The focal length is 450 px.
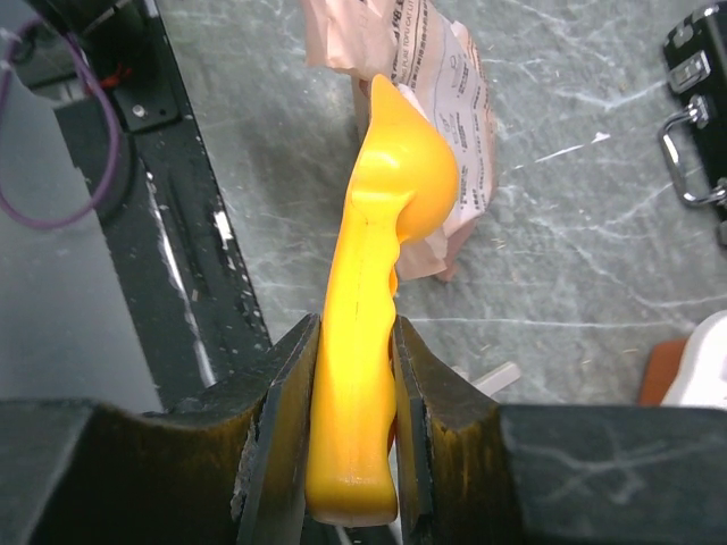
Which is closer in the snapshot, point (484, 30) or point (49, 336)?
point (49, 336)

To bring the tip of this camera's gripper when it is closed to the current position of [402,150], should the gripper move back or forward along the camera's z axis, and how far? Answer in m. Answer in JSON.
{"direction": "forward", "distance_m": 0.031}

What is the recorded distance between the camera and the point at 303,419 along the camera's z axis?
0.108m

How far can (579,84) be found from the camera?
50.7 cm

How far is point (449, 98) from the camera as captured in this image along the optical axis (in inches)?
13.23

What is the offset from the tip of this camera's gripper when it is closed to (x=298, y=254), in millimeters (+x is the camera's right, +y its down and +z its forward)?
(-70, -34, 308)

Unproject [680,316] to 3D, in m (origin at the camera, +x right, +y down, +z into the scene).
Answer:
(0.345, 0.051, 0.493)

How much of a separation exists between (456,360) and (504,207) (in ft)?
0.568

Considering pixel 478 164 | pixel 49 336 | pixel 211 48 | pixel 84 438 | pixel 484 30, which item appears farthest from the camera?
pixel 484 30

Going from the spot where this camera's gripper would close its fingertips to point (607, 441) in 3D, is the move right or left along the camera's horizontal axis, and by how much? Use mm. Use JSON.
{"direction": "right", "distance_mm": 22}

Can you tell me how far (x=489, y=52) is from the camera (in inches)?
19.67

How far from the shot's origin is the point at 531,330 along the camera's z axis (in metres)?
0.474

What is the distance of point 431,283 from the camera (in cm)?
46.9

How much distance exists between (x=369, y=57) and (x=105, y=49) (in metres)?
0.322

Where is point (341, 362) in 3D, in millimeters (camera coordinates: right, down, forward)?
(-8, 25, 121)

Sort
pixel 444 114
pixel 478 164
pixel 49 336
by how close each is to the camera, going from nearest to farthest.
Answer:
1. pixel 444 114
2. pixel 478 164
3. pixel 49 336

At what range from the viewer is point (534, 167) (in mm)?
492

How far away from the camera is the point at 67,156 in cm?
44.0

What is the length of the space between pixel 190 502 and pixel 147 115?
484 millimetres

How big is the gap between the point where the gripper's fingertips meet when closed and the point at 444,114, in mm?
235

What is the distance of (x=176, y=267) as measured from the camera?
0.441 metres

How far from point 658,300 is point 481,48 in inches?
13.57

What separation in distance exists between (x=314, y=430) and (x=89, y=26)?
0.418 meters

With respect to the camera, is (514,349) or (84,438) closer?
(84,438)

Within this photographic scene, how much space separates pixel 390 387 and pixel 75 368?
424 millimetres

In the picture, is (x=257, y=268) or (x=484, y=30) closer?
(x=257, y=268)

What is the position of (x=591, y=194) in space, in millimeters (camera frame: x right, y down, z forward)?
(245, -85, 496)
